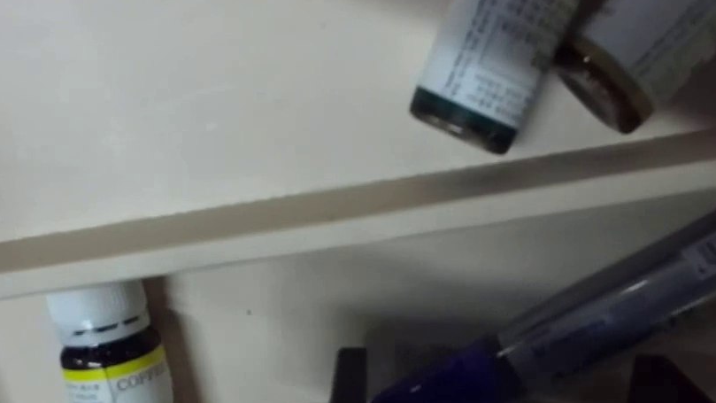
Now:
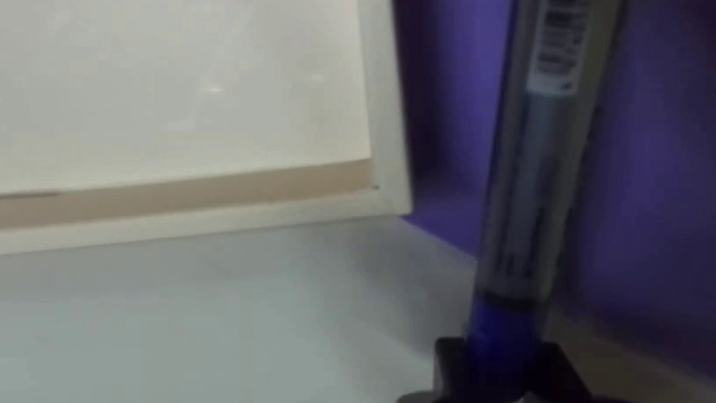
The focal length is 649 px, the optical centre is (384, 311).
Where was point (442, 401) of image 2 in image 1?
on the gripper
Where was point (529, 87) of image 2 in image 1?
moved
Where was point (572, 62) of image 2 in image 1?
moved
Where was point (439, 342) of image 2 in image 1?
on the gripper
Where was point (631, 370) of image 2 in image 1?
out of view
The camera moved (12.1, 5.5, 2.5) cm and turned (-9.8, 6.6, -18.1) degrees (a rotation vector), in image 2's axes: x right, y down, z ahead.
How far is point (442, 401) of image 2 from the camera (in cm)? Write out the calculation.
Same point in image 1: it moves with the camera, so can't triangulate
Estimated depth ~ 13.0 cm
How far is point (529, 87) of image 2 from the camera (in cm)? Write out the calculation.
Same point in image 1: it moved, so can't triangulate
Estimated depth ~ 11.6 cm
